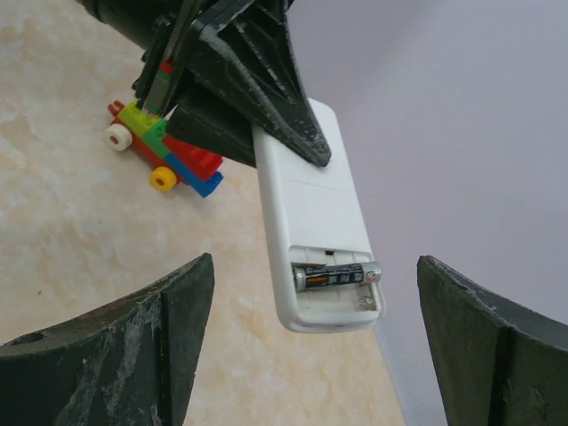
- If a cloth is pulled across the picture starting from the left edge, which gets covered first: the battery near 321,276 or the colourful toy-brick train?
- the colourful toy-brick train
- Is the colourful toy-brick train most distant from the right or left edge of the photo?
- right
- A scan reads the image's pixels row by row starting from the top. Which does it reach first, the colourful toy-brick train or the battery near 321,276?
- the colourful toy-brick train
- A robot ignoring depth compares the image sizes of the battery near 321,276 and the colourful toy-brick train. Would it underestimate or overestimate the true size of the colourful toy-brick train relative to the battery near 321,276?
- underestimate
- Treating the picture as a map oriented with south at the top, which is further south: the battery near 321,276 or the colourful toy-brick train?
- the colourful toy-brick train
